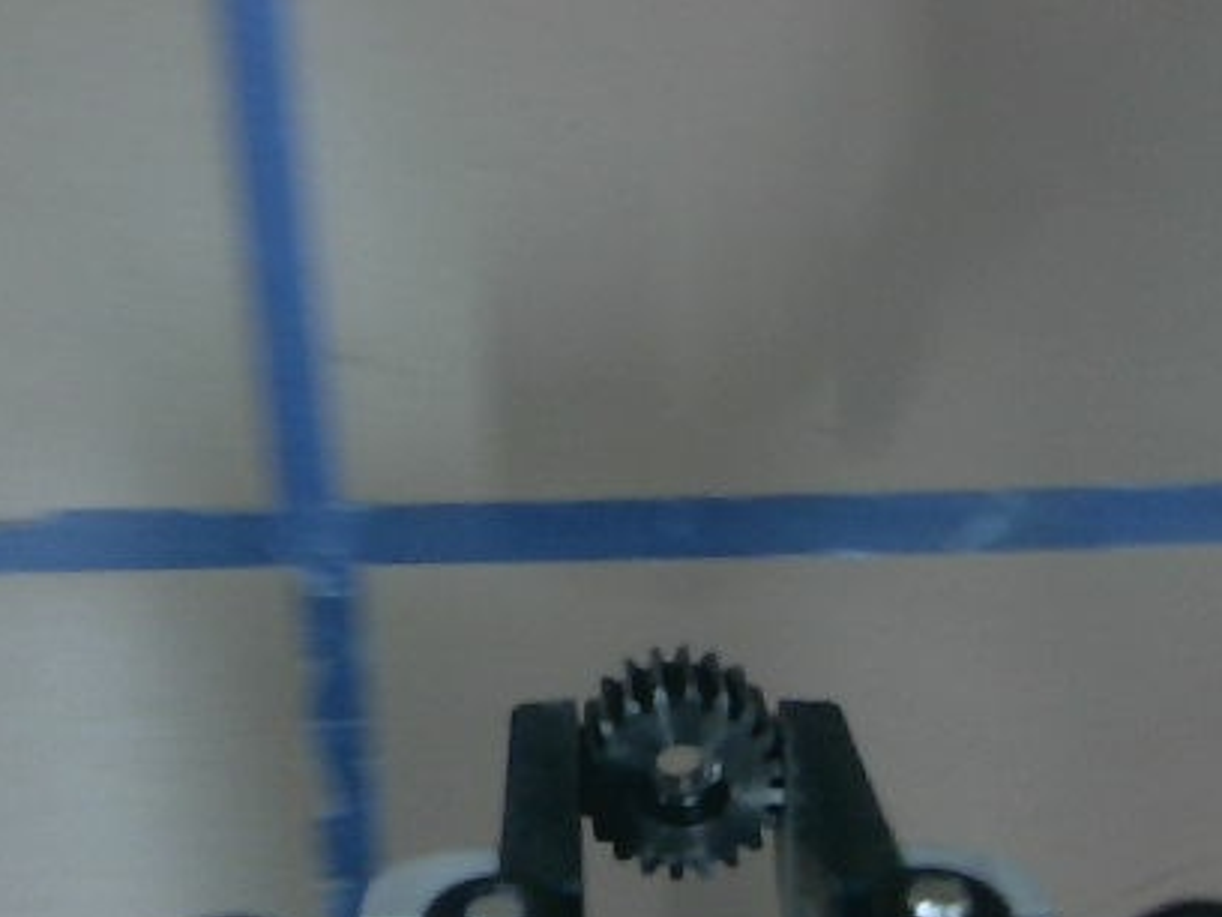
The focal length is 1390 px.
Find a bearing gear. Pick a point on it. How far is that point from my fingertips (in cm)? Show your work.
Where the fingertips would meet: at (675, 788), depth ≈ 16.0 cm
Bearing gear: at (684, 786), depth ≈ 14.0 cm
Forward = object depth − fingertip depth = 14.0 − 16.0 = -2.0 cm
Right of the fingertips ≈ -0.1 cm
Down from the fingertips ≈ -0.7 cm
Distance = √(forward² + right² + down²) = √((-2.0)² + (-0.1)² + (-0.7)²) = 2.1 cm
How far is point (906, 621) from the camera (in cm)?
21.9
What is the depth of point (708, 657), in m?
0.15
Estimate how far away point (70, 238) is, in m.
0.21
